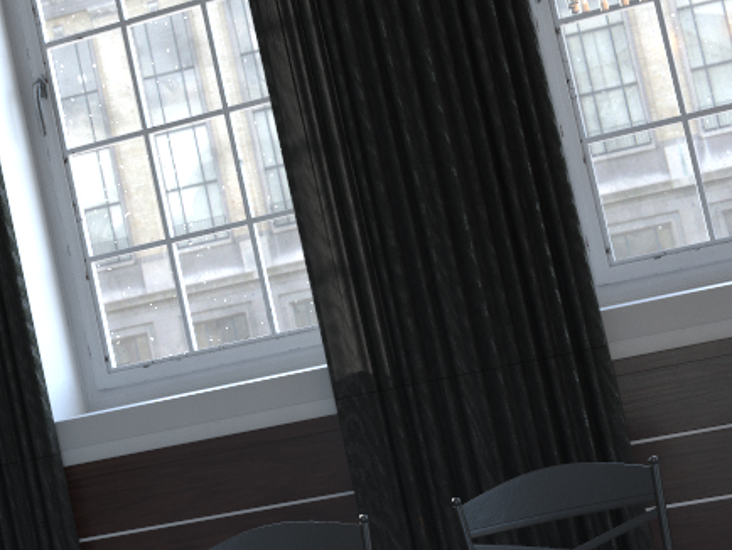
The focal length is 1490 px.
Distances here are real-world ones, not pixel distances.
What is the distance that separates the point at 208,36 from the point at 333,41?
0.65m

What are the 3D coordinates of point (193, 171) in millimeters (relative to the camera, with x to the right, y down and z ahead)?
(-528, -318, 4544)

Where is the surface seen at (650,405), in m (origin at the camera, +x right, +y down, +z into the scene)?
(0.72, 0.33, 3.94)

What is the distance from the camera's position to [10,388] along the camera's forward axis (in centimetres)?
418

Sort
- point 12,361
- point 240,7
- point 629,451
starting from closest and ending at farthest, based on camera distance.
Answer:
point 629,451
point 12,361
point 240,7

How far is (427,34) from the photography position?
13.0 ft

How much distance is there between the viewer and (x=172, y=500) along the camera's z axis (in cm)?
419

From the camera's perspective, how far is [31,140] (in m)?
4.63

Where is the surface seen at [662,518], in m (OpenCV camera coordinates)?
(0.55, 0.46, 2.92)

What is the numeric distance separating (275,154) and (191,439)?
910 millimetres

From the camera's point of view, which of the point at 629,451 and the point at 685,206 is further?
the point at 685,206

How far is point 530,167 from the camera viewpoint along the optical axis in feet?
12.8

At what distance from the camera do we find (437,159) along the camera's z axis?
13.1 ft

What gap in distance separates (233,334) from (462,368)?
0.87m

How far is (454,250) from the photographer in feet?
13.0

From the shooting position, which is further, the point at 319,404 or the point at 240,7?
the point at 240,7

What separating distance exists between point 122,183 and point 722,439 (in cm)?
192

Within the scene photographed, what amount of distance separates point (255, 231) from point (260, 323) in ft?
0.90

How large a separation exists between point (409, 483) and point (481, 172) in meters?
0.84

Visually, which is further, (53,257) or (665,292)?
(53,257)

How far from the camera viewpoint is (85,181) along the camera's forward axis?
4.62m

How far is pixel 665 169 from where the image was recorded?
4274 mm

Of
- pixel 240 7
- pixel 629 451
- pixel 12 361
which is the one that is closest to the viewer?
pixel 629 451
